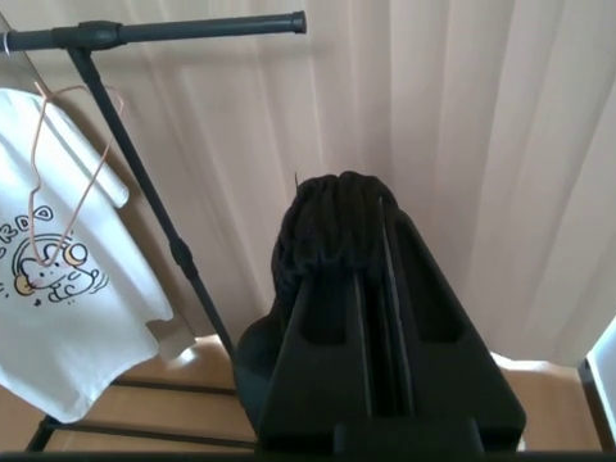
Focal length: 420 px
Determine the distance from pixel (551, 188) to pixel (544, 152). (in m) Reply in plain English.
The straight-line distance between pixel (551, 188) and pixel (544, 152) is 0.100 meters.

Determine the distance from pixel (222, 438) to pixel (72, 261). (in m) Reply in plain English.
The straight-line distance between pixel (222, 438) and pixel (72, 261) is 0.758 meters.

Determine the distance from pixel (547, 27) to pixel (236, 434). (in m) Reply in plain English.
The straight-line distance between pixel (547, 27) and pixel (236, 434) is 1.367 meters.

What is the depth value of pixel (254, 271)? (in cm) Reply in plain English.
Seen from the camera, pixel (254, 271) lies at a depth of 120.5 centimeters.

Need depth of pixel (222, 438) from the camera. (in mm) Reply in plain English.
Relative to the camera, pixel (222, 438) sits at a depth of 1367 millimeters.

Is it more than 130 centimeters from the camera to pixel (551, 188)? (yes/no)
No.

